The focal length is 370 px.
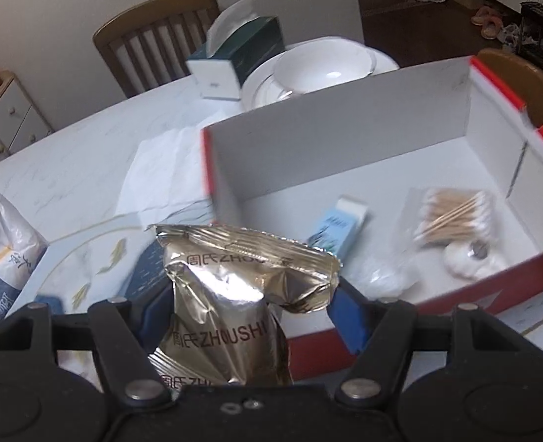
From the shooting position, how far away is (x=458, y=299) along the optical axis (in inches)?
7.55

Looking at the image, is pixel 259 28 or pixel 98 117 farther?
pixel 98 117

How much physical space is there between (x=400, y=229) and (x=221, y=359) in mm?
255

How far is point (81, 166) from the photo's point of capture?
0.539 metres

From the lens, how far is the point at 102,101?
4.082 ft

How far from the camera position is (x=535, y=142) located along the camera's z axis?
0.792 feet

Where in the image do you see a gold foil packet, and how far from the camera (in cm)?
[233, 305], 12.8 cm

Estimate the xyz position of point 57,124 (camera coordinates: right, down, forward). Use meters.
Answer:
(-0.859, -0.378, 1.259)

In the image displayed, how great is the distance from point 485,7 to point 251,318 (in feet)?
8.543

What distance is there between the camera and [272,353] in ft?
0.422

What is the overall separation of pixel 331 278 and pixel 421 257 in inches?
8.35

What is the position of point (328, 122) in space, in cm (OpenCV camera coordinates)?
(5.5, -9.3, 34.1)

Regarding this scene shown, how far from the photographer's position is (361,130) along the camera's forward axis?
353 millimetres

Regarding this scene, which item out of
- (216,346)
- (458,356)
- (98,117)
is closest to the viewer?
(458,356)

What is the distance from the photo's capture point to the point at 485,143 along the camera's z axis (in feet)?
1.089

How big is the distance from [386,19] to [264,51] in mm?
2088

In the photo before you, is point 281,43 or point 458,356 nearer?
point 458,356

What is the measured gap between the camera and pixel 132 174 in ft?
1.595
